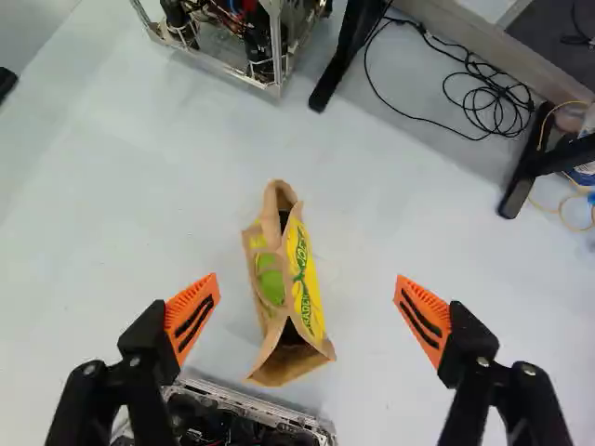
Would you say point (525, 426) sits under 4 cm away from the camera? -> nope
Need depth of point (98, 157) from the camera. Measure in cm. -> 79 cm
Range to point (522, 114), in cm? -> 94 cm
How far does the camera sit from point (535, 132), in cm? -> 90 cm
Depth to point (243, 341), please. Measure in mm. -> 774 mm
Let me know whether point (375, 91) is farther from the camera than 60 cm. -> yep
